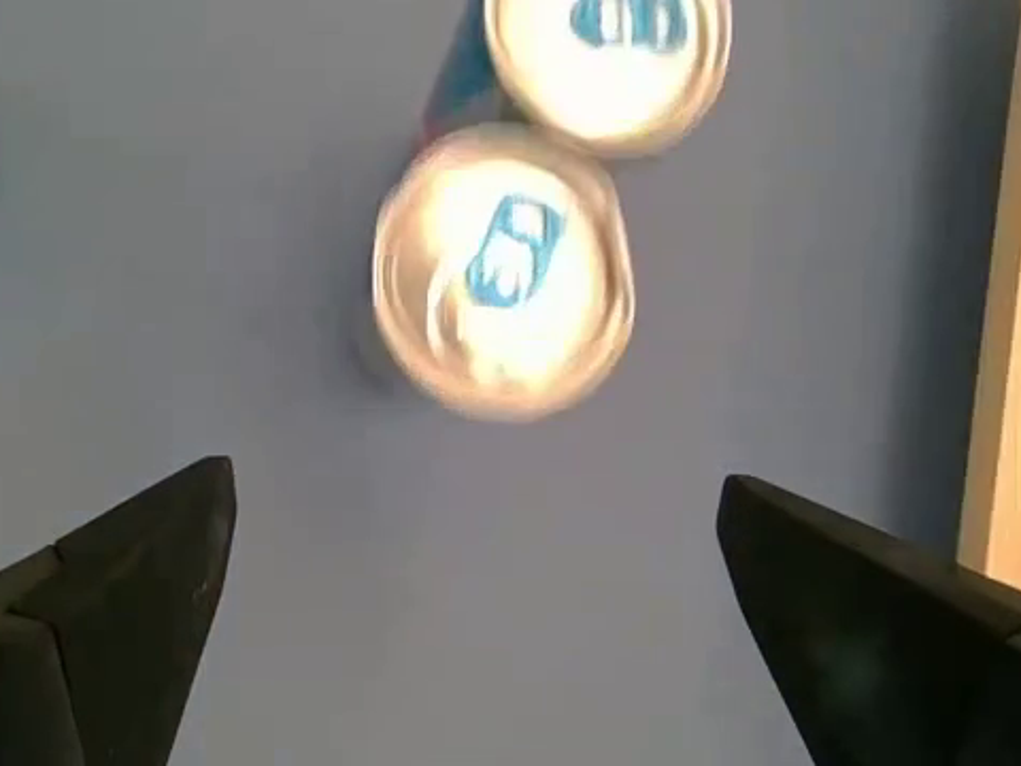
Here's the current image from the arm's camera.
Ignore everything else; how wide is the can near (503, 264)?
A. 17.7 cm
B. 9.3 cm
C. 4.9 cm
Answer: C. 4.9 cm
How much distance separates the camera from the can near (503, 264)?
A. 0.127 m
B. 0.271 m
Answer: A. 0.127 m
